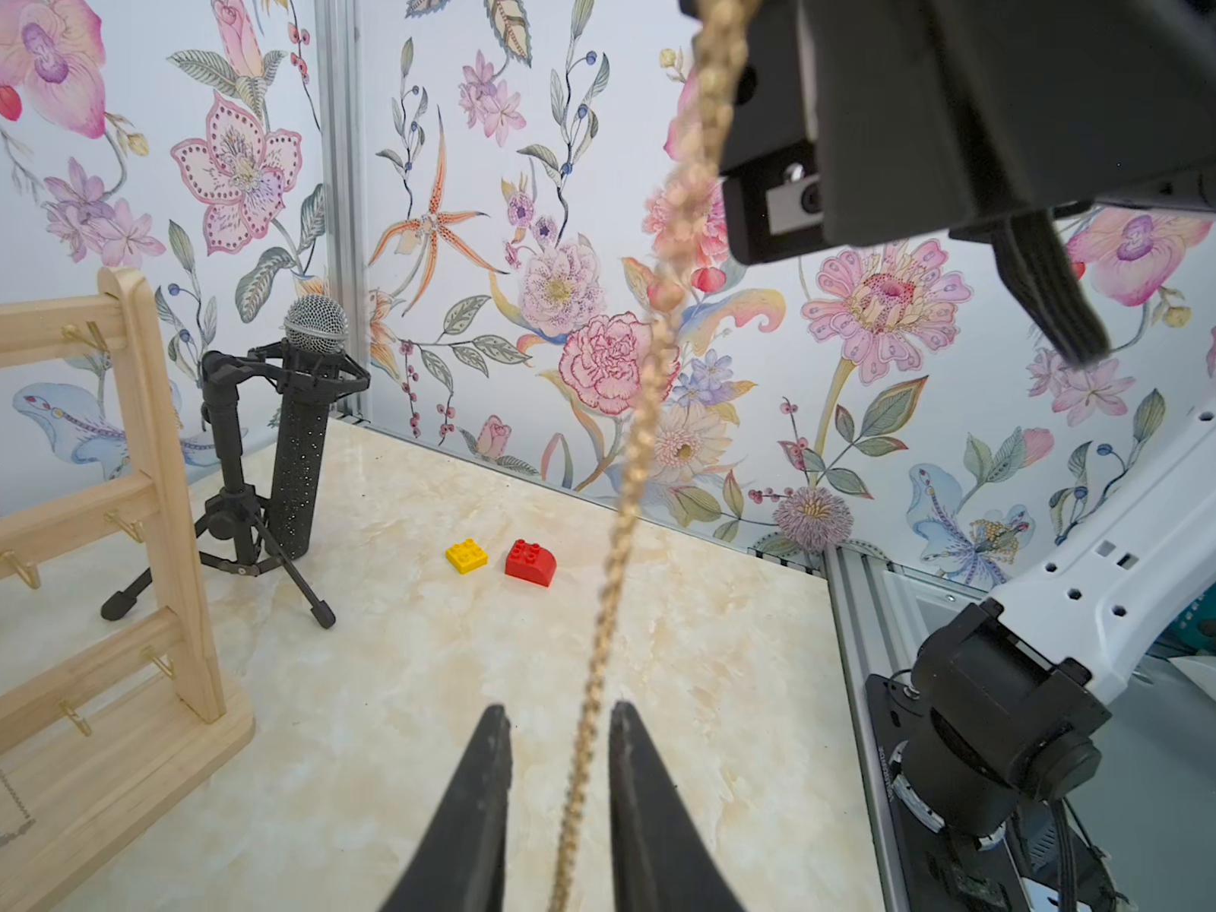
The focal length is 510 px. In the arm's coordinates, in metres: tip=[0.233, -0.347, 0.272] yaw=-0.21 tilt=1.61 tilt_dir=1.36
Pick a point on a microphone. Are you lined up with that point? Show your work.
Microphone: pixel (305, 427)
Going straight down, the gripper lands: below the image
Gap right in the image: about -0.213 m
Gap up in the image: about 0.355 m
Image right, in the arm's axes = (cos(yaw), sin(yaw)) = (cos(-0.21), sin(-0.21)) = (0.978, -0.208)
Image up, in the arm's axes = (-sin(yaw), cos(yaw)) = (0.208, 0.978)
Move = gap right * image right + gap up * image up = -0.213 * (0.978, -0.208) + 0.355 * (0.208, 0.978) = (-0.134, 0.391) m
New position = tip + move = (0.233, -0.347) + (-0.134, 0.391) = (0.099, 0.044) m
Distance to move = sqrt((-0.134)^2 + 0.391^2) = 0.413 m
Lined up (within 0.02 m)? 0.413 >= 0.02, so no
